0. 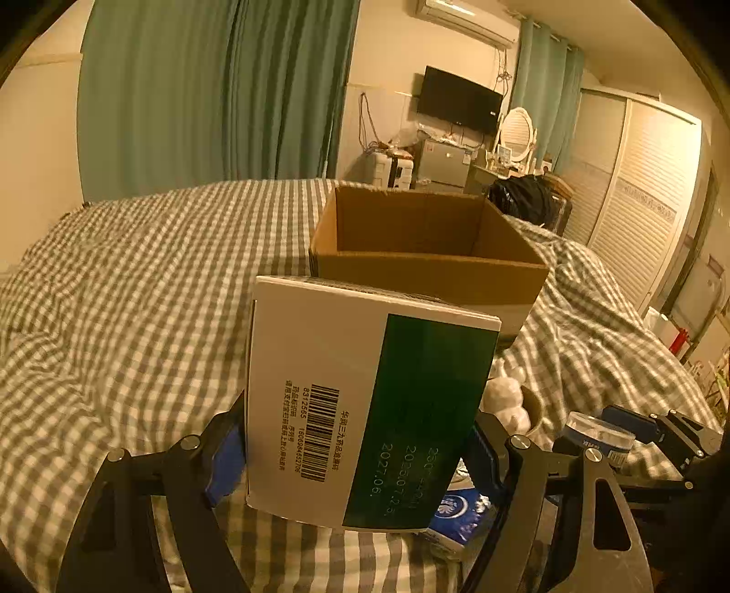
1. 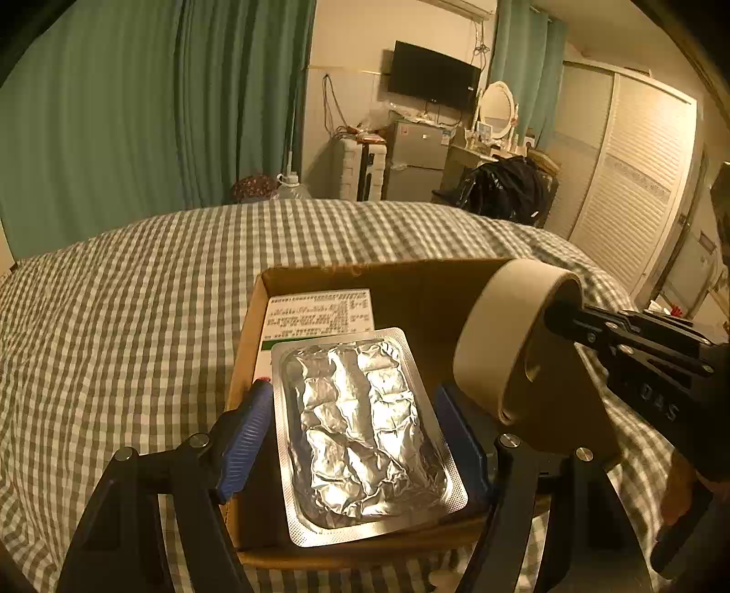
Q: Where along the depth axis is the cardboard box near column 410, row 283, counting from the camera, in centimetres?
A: 21.6
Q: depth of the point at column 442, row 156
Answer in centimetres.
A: 162.8
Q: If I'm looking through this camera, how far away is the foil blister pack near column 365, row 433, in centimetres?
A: 10.9
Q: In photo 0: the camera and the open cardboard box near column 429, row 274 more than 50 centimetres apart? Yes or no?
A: No
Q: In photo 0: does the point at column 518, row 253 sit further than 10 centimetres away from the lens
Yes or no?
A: Yes
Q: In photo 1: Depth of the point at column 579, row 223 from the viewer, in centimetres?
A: 175.4
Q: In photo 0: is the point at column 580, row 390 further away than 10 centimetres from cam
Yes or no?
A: Yes
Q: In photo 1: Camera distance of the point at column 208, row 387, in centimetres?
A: 23.5
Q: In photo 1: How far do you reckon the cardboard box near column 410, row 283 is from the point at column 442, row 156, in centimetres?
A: 182.8
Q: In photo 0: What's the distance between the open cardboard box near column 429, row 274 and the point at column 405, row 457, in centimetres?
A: 15.5
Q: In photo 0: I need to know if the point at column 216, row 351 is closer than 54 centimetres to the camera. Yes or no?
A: Yes
